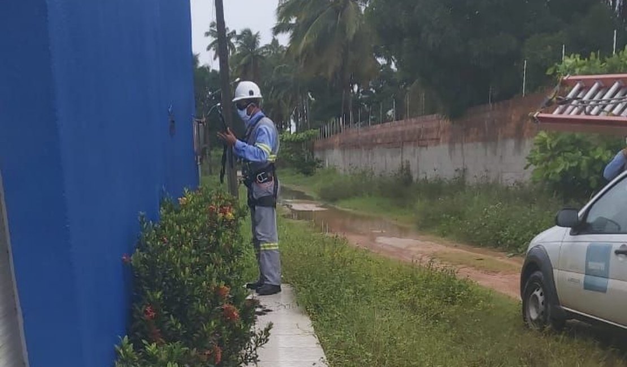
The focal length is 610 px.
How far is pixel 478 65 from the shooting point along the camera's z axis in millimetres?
15438

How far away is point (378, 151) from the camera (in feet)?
81.2

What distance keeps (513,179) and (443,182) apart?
12.6ft

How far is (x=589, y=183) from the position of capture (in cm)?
1016

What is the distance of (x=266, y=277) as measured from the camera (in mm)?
5184

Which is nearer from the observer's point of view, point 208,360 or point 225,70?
point 208,360

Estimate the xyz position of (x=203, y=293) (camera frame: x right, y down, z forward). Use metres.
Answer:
(-0.50, 0.50, 2.77)

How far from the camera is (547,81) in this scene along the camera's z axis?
13758mm

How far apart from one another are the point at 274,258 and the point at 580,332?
260 cm

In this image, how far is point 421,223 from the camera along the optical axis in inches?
552

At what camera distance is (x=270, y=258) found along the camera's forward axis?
17.0 ft

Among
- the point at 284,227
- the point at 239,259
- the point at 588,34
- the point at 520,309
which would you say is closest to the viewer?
the point at 239,259

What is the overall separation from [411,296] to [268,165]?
1.75m

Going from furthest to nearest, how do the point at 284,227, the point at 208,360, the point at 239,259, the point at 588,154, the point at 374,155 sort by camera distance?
1. the point at 374,155
2. the point at 284,227
3. the point at 588,154
4. the point at 239,259
5. the point at 208,360

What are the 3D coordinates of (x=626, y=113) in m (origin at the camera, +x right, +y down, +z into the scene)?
(2.20, -0.49, 4.28)

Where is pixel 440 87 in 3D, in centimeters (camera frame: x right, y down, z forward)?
(345, -261, 1656)

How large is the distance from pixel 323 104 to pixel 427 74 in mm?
30943

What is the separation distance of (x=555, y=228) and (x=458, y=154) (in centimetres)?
1234

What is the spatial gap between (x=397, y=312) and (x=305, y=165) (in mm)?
34344

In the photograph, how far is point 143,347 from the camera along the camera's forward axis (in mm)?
2727

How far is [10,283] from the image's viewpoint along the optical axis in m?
1.96

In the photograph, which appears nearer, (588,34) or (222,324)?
(222,324)
